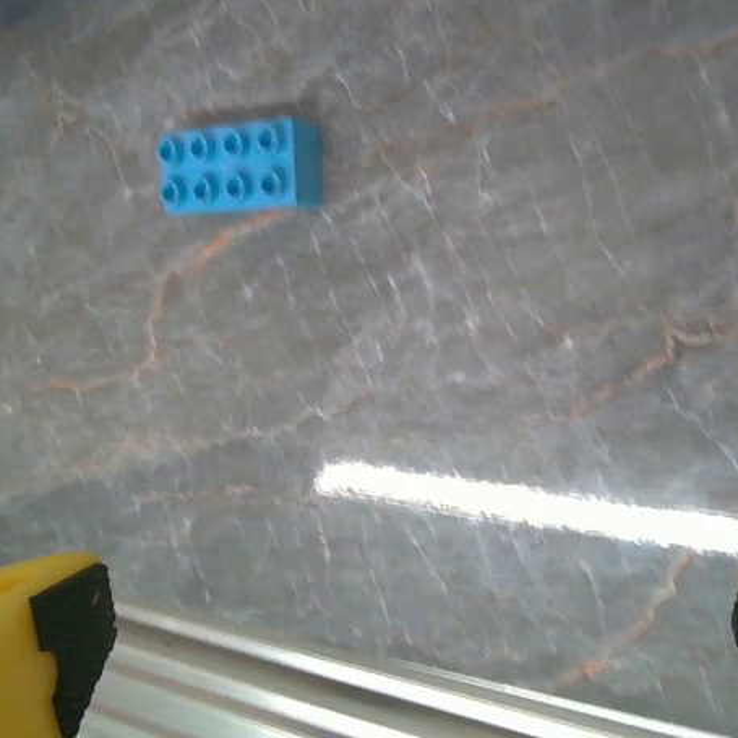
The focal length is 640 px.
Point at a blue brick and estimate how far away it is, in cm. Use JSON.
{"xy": [253, 166], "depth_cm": 23.9}
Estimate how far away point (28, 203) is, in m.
0.316
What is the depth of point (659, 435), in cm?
21.4
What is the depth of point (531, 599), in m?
0.241
